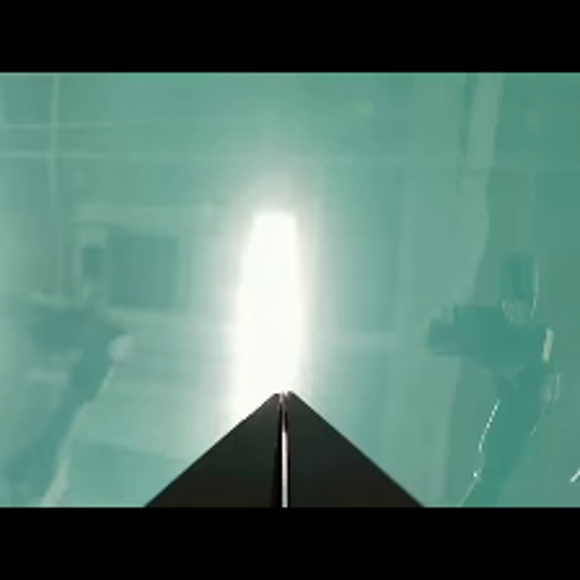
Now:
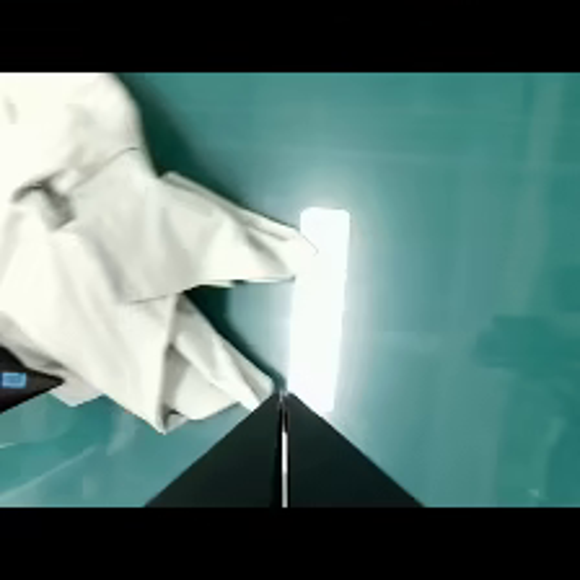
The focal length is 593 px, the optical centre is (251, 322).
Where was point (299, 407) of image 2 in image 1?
on the gripper
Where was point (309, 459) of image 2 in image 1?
on the gripper
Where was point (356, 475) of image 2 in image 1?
on the gripper
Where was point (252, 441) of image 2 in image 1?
on the gripper
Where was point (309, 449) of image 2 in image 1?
on the gripper
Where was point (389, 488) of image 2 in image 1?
on the gripper
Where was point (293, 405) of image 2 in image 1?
on the gripper
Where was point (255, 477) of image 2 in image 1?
on the gripper
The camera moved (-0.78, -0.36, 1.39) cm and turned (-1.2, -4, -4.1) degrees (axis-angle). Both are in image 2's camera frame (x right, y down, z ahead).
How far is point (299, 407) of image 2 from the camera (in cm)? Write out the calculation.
In image 1: it moves with the camera, so can't triangulate
Depth ~ 15.7 cm
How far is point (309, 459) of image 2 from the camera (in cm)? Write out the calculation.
In image 1: it moves with the camera, so can't triangulate
Depth ~ 12.8 cm
